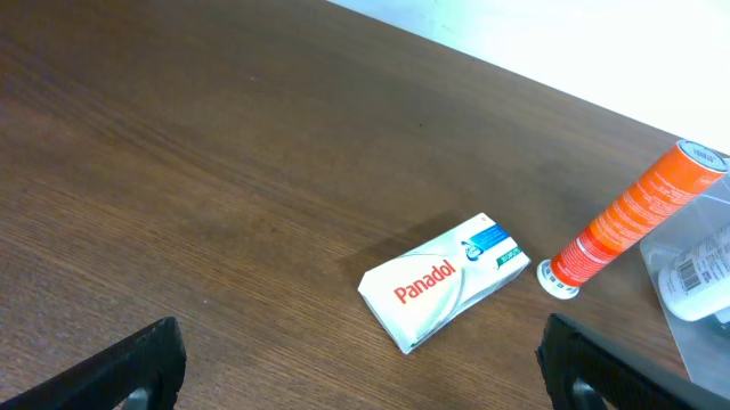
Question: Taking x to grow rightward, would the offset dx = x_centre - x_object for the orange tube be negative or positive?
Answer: negative

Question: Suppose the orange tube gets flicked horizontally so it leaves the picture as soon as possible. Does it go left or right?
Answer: right

